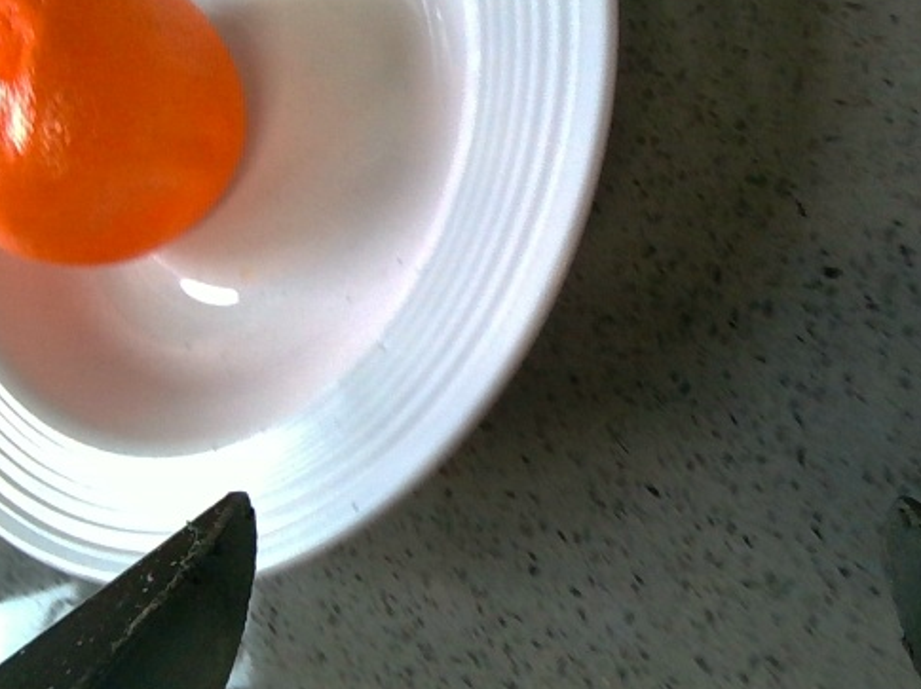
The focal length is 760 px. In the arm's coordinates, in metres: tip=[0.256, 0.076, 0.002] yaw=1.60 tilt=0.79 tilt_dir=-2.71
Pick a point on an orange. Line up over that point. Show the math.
Orange: pixel (73, 97)
Going straight down, the gripper lands at: (654, 508)
Offset right in the image ~ -0.102 m
Offset up in the image ~ 0.078 m
Image right, in the arm's axes = (cos(yaw), sin(yaw)) = (cos(1.60), sin(1.60)) = (-0.029, 1.000)
Image up, in the arm's axes = (-sin(yaw), cos(yaw)) = (-1.000, -0.029)
Move = offset right * image right + offset up * image up = -0.102 * (-0.029, 1.000) + 0.078 * (-1.000, -0.029) = (-0.075, -0.104) m
Goal = tip + move = (0.256, 0.076) + (-0.075, -0.104) = (0.181, -0.028) m
Length of the move = sqrt((-0.075)**2 + (-0.104)**2) = 0.128 m
Lined up already (within 0.02 m)? 0.128 >= 0.02, so no
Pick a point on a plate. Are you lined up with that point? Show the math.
Plate: pixel (536, 169)
Going straight down, the gripper lands at: (654, 508)
Offset right in the image ~ -0.013 m
Offset up in the image ~ 0.060 m
Image right, in the arm's axes = (cos(yaw), sin(yaw)) = (cos(1.60), sin(1.60)) = (-0.029, 1.000)
Image up, in the arm's axes = (-sin(yaw), cos(yaw)) = (-1.000, -0.029)
Move = offset right * image right + offset up * image up = -0.013 * (-0.029, 1.000) + 0.060 * (-1.000, -0.029) = (-0.060, -0.015) m
Goal = tip + move = (0.256, 0.076) + (-0.060, -0.015) = (0.196, 0.061) m
Length of the move = sqrt((-0.060)**2 + (-0.015)**2) = 0.062 m
Lined up (within 0.02 m)? 0.062 >= 0.02, so no
